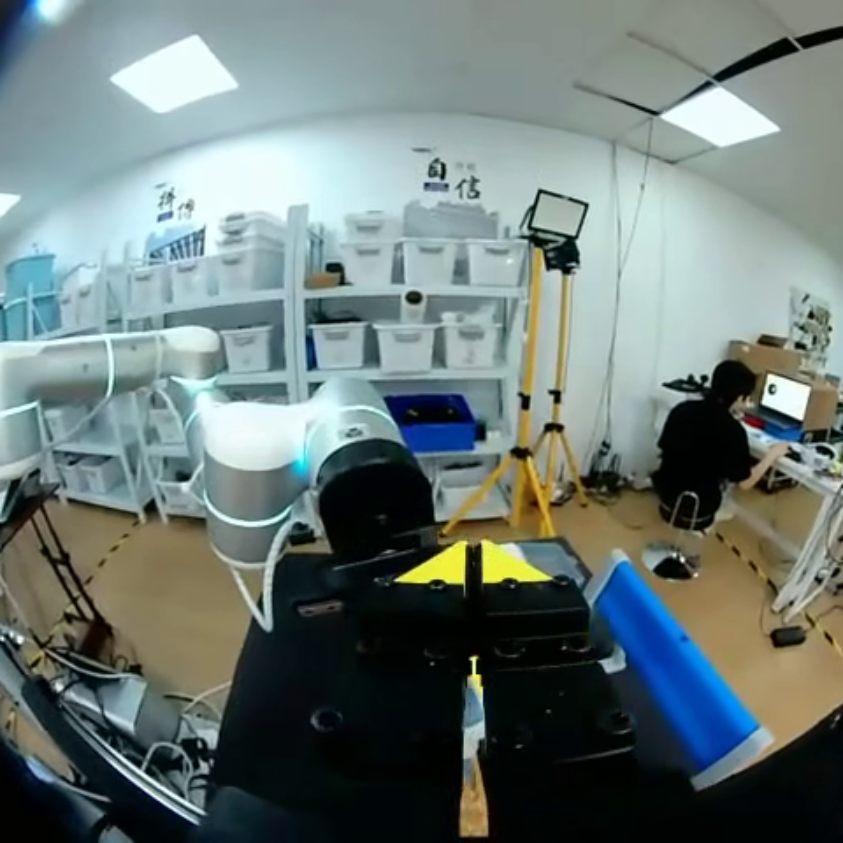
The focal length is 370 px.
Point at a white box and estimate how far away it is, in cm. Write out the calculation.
Location: (404, 343)
Edges: (380, 347), (432, 347)
Size in pixels = 432 - 380 = 52 px
Real size ~ 24.9 cm
Distance = focal length * real size / size in pixels = 370 * 24.9 / 52 = 177.2 cm
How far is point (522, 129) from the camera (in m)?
1.991
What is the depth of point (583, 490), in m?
2.610
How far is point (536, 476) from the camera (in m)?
1.905
